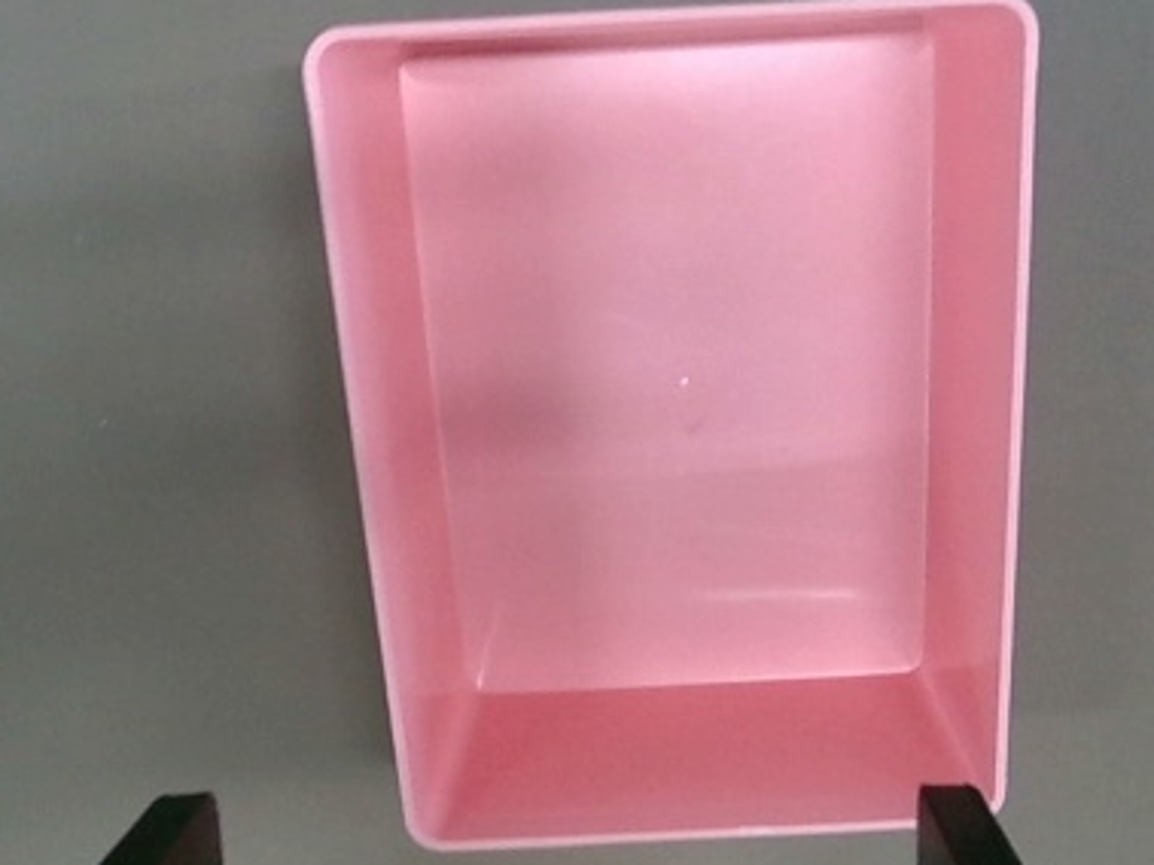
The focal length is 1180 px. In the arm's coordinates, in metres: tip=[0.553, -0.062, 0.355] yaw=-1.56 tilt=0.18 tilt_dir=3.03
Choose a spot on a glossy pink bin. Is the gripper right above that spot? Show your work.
Glossy pink bin: pixel (680, 269)
Going straight down, the gripper lands at: (632, 279)
Error right in the image ≈ 0.021 m
Error up in the image ≈ 0.004 m
Image right, in the arm's axes = (cos(yaw), sin(yaw)) = (cos(-1.56), sin(-1.56)) = (0.011, -1.000)
Image up, in the arm's axes = (-sin(yaw), cos(yaw)) = (1.000, 0.011)
Move = error right × image right + error up × image up = 0.021 × (0.011, -1.000) + 0.004 × (1.000, 0.011) = (0.004, -0.021) m
Goal = tip + move = (0.553, -0.062) + (0.004, -0.021) = (0.557, -0.083) m
Length of the move = √(0.004² + (-0.021)²) = 0.021 m
Lined up (within 0.02 m)? 0.021 ≥ 0.02, so no
